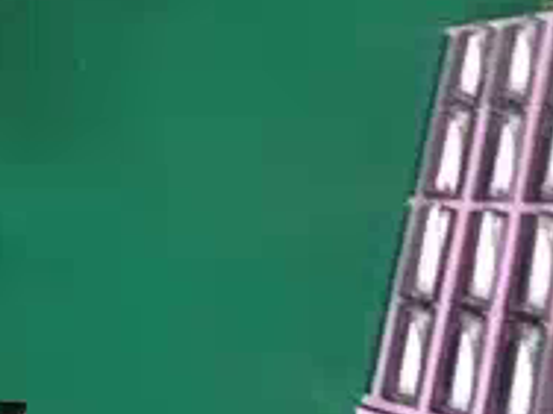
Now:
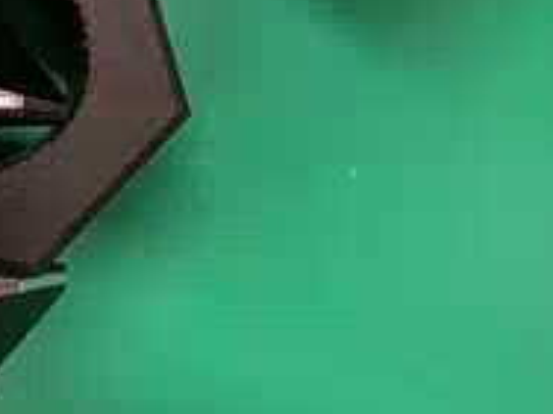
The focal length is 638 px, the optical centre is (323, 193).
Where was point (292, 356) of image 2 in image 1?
[64, 206]
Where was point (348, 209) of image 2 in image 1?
[89, 93]
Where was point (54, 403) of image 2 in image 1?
out of view
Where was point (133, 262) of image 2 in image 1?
out of view
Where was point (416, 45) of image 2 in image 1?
out of view
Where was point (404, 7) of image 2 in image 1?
out of view
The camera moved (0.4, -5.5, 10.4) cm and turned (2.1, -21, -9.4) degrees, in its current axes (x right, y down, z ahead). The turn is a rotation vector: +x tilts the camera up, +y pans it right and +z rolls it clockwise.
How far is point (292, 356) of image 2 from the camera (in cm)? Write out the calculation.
Match in image 1: (64, 206)
Lens distortion: small
Without the rotation = (64, 206) rotated by (-2.1, 21, 9.4) degrees = (309, 207)
Parallax in y = 207 - 356 = -149 px
Pixels from centre = 207 - 193 = 14 px
Depth = (focal length × move down - pixels from centre × move ahead) / parallax = (638 × (-5.5) - 14 × 10.4) / (-149) = (-3509 - 145.6) / (-149) = -3654.6 / (-149) = 24.5 cm
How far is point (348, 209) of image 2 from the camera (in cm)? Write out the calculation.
Match in image 1: (89, 93)
Lens distortion: small
Without the rotation = (89, 93) rotated by (-2.1, 21, 9.4) degrees = (348, 106)
Parallax in y = 106 - 209 = -103 px
Pixels from centre = 106 - 193 = -87 px
Depth = (focal length × move down - pixels from centre × move ahead) / parallax = (638 × (-5.5) - (-87) × 10.4) / (-103) = (-3509 - (-904.8)) / (-103) = -2604.2 / (-103) = 25.3 cm
